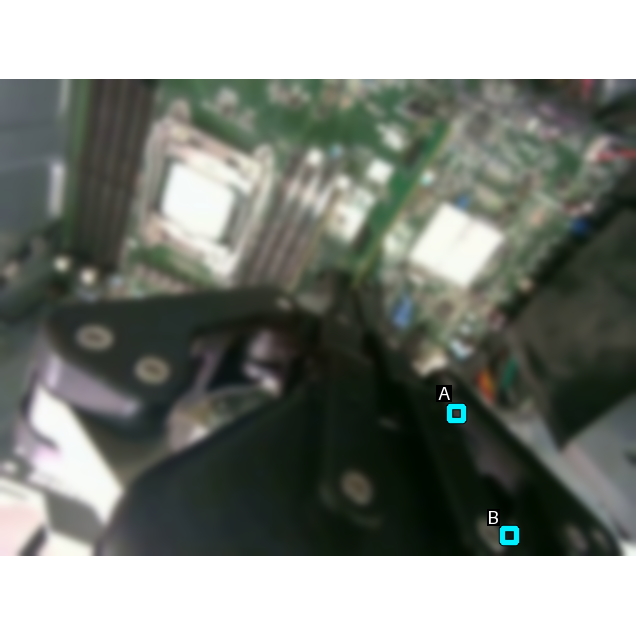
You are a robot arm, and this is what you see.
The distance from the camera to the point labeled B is 2.7 inches.
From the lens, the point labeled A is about 4.5 inches away.
